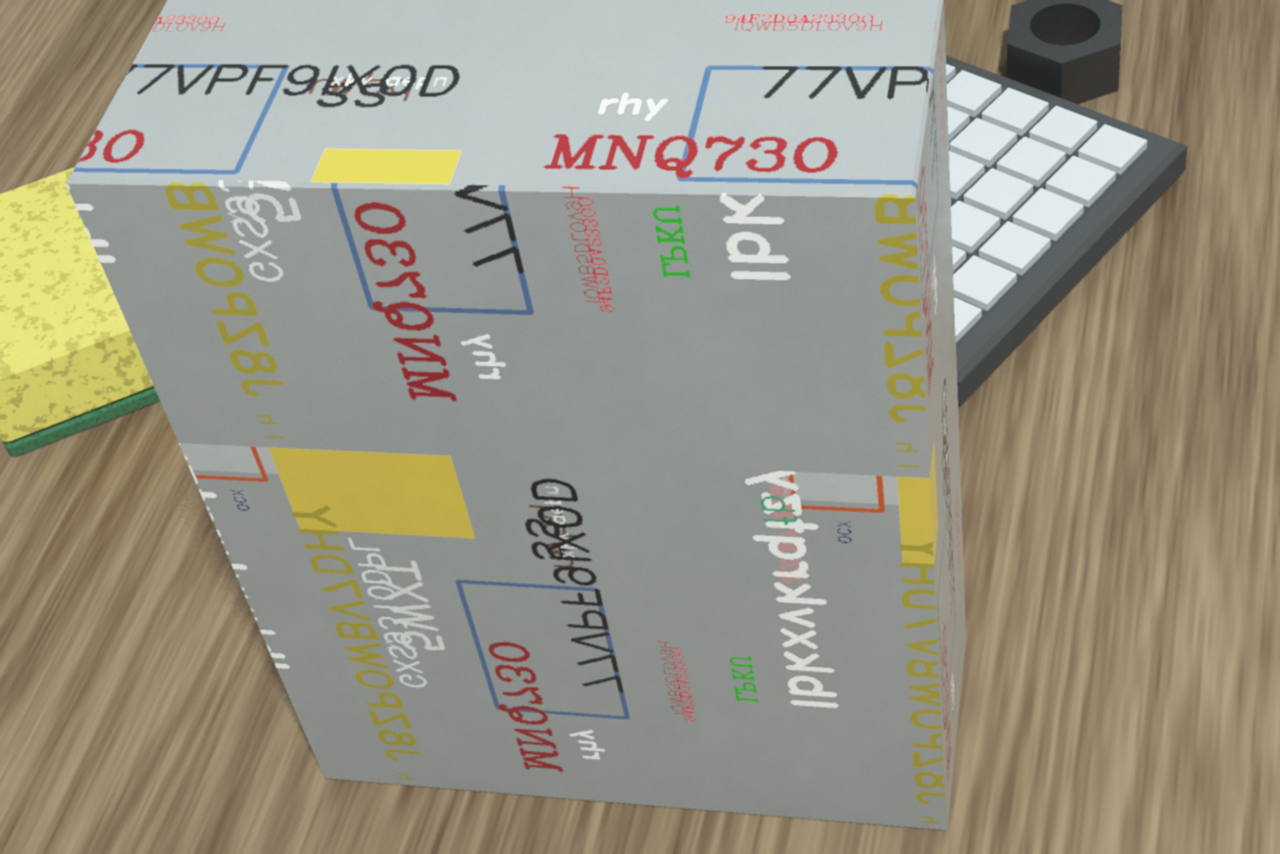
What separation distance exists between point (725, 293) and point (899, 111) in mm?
48

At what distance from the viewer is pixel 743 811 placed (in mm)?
544

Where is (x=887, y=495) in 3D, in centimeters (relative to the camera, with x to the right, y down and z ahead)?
(5.3, 1.5, 44.1)

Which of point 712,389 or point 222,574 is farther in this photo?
point 222,574

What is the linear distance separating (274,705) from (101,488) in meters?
0.113

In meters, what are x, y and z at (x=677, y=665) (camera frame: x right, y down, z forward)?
(0.009, 0.058, 0.501)

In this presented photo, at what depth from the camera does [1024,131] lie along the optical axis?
0.696 meters

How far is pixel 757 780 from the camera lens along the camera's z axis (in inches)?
20.94

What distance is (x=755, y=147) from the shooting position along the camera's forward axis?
1.293ft

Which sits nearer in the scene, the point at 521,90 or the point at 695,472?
the point at 521,90

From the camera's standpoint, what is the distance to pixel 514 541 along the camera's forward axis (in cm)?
47.7

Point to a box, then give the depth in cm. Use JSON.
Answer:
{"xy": [567, 382], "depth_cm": 43.3}

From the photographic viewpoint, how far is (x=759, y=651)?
1.610 feet

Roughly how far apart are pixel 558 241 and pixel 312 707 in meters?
0.192

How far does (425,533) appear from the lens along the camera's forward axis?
0.480 meters

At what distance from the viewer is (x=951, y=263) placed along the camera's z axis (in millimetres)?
469

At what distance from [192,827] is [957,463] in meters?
0.230

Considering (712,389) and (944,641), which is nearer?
(712,389)
